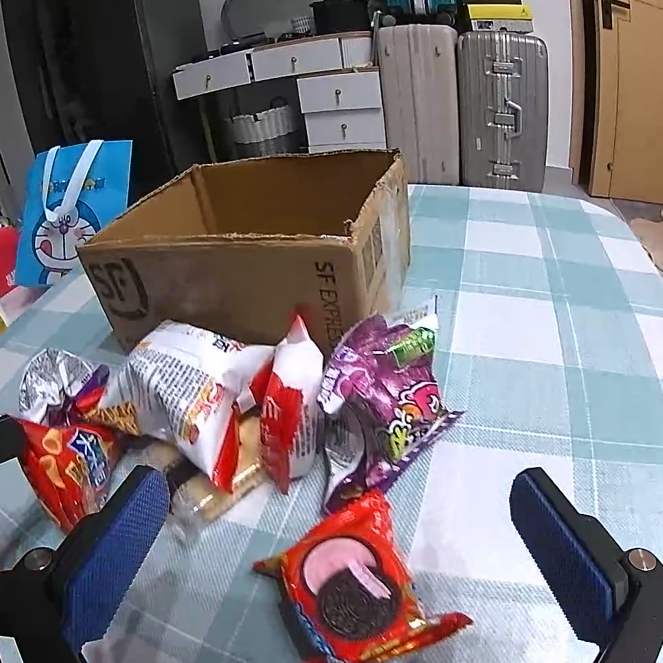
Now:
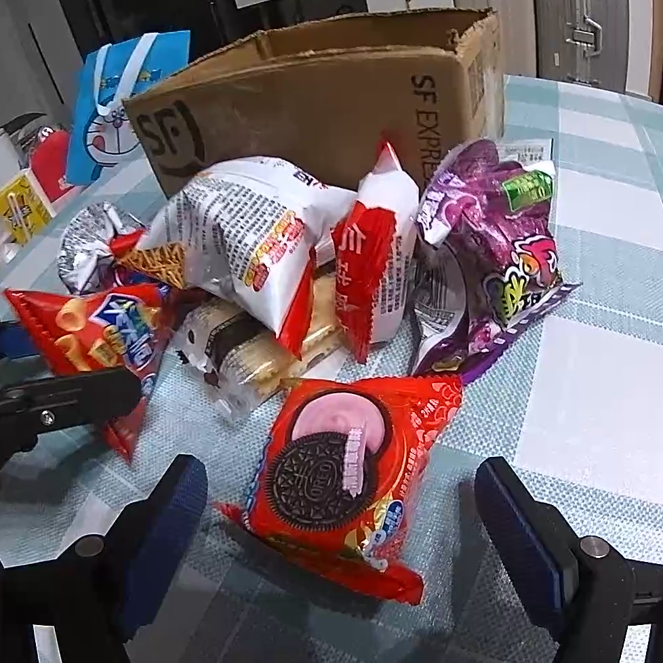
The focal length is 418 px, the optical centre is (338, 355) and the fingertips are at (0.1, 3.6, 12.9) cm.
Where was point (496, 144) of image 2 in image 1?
[389, 307]
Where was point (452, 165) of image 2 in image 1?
[347, 340]
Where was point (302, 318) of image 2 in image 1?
[231, 461]
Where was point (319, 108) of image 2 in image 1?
[243, 280]
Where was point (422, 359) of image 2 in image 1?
[332, 490]
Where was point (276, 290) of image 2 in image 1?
[206, 443]
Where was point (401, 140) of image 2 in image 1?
[309, 311]
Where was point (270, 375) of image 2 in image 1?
[213, 506]
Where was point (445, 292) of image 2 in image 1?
[348, 435]
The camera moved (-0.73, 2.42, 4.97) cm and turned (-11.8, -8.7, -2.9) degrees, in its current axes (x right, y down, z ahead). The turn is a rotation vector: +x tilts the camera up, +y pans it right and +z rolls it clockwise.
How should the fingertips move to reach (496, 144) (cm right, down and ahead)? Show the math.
Same point in image 1: (389, 307)
Lens distortion: too large to triangulate
Depth ≈ 14.5 cm
Right of the camera ≈ 6.4 cm
Down from the camera ≈ -8.5 cm
Offset = (right, down, depth) - fingertips = (6.4, -8.5, 14.5) - (0.1, 3.6, 12.9) = (6.3, -12.1, 1.6) cm
Between the fingers? no
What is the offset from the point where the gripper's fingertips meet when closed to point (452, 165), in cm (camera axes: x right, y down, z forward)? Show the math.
Same point in image 1: (347, 340)
Lens distortion: too large to triangulate
Depth ≈ 13.8 cm
Right of the camera ≈ 4.2 cm
Down from the camera ≈ -7.0 cm
Offset = (right, down, depth) - fingertips = (4.2, -7.0, 13.8) - (0.1, 3.6, 12.9) = (4.1, -10.6, 0.9) cm
Between the fingers? no
